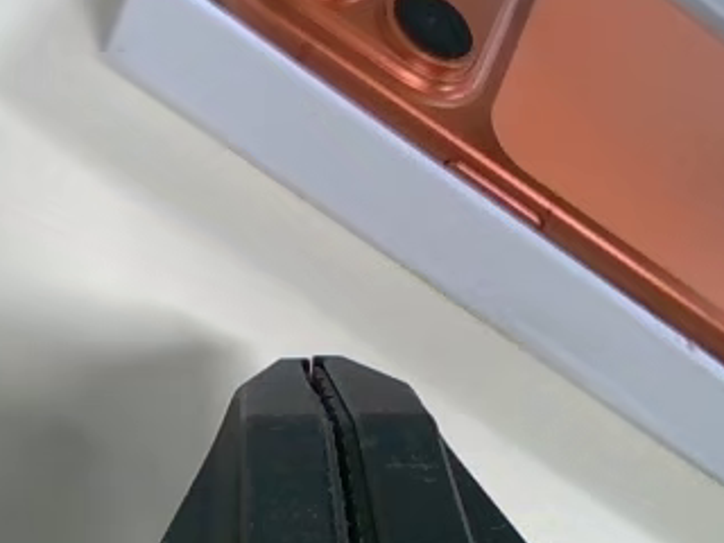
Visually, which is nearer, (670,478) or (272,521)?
(272,521)

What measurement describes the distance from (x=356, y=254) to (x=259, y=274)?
1.7 centimetres

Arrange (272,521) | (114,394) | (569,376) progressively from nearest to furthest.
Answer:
1. (272,521)
2. (114,394)
3. (569,376)

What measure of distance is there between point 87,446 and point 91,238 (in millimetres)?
28

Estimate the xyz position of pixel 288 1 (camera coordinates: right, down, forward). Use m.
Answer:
(-0.010, -0.035, 0.118)

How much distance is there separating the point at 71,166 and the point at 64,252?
0.52 inches

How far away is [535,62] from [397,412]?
0.081 metres

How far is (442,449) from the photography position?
73 mm

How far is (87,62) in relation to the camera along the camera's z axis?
12.3 cm

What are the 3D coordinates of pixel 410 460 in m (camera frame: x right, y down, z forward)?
(0.004, 0.015, 0.071)

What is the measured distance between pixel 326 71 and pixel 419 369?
1.69 inches

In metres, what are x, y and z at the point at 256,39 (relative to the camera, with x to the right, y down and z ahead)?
(-0.014, -0.030, 0.115)

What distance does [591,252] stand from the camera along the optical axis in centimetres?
12.8

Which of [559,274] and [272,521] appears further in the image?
[559,274]

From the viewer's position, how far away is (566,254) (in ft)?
0.415

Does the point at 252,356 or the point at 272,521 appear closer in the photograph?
the point at 272,521

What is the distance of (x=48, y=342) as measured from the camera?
0.100 meters

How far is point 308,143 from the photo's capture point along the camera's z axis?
0.405ft

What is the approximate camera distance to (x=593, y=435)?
139 millimetres

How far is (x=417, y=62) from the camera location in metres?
0.125

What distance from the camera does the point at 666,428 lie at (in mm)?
141

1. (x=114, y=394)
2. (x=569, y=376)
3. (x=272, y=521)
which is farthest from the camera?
(x=569, y=376)

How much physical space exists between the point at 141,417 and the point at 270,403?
3.1cm
